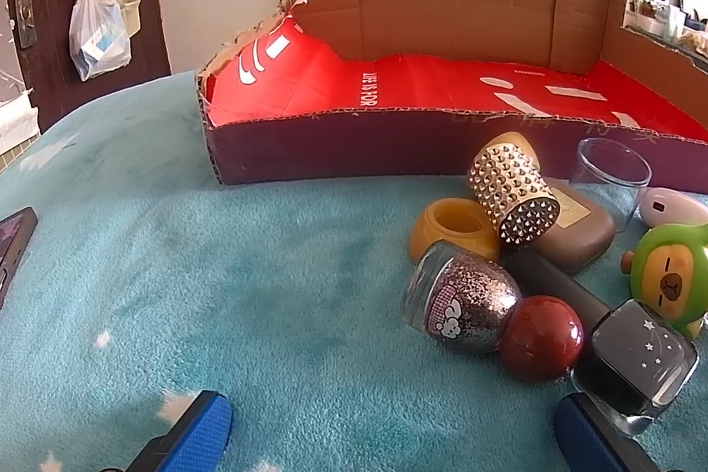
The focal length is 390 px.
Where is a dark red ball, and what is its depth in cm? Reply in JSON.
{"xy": [544, 337], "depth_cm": 10.3}
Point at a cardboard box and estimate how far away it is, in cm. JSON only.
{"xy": [413, 53], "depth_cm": 36.9}
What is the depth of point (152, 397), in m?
0.107
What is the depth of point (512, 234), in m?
0.135
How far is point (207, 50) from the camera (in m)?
1.195
